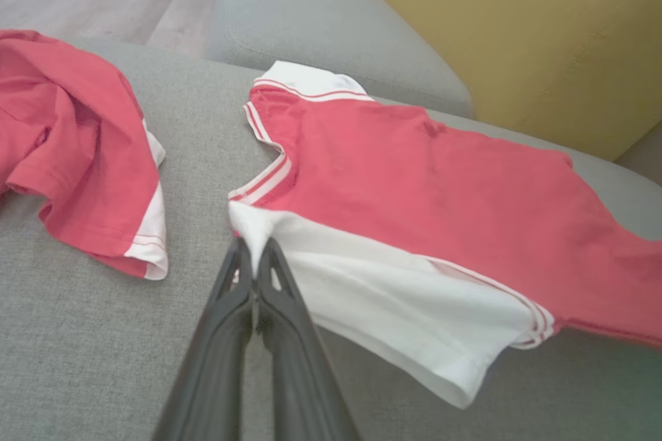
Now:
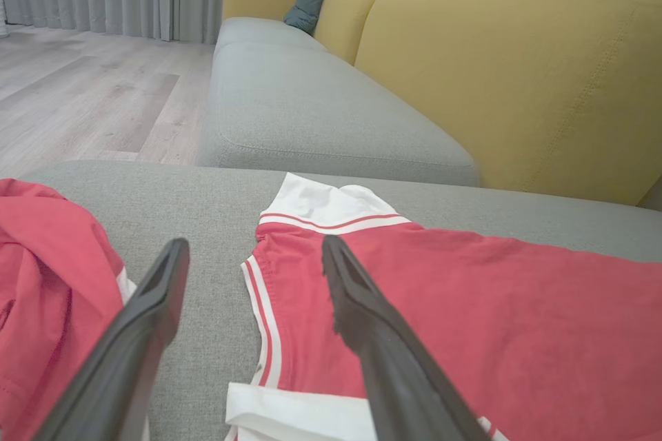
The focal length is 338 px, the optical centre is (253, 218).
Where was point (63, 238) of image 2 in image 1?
[92, 81]
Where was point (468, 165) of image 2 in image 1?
[465, 102]
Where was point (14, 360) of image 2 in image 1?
[60, 161]
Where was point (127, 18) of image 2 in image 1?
out of view
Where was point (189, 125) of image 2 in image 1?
[193, 34]
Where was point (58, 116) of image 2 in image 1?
[54, 6]
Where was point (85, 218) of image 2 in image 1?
[111, 68]
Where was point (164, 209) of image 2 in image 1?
[176, 86]
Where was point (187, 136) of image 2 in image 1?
[190, 45]
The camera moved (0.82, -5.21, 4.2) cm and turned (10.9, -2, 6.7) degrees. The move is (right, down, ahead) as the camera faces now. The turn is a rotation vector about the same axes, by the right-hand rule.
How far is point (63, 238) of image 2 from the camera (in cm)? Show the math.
Match in image 1: (92, 81)
Lens distortion: small
Corrected for the turn = (92, 81) rotated by (-10.9, 2, -6.7) degrees = (104, 170)
Parallax in y = 170 - 238 = -68 px
Pixels from centre = 170 - 218 = -48 px
Depth = (focal length * move down - pixels from centre * move ahead) / parallax = (338 * (-5.21) - (-48) * 4.2) / (-68) = (-1760.98 - (-201.6)) / (-68) = -1559.38 / (-68) = 22.9 cm
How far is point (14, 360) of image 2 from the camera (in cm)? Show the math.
Match in image 1: (60, 161)
Lens distortion: small
Corrected for the turn = (60, 161) rotated by (-10.9, 2, -6.7) degrees = (75, 248)
Parallax in y = 248 - 360 = -112 px
Pixels from centre = 248 - 218 = 30 px
Depth = (focal length * move down - pixels from centre * move ahead) / parallax = (338 * (-5.21) - 30 * 4.2) / (-112) = (-1760.98 - 126) / (-112) = -1886.98 / (-112) = 16.8 cm
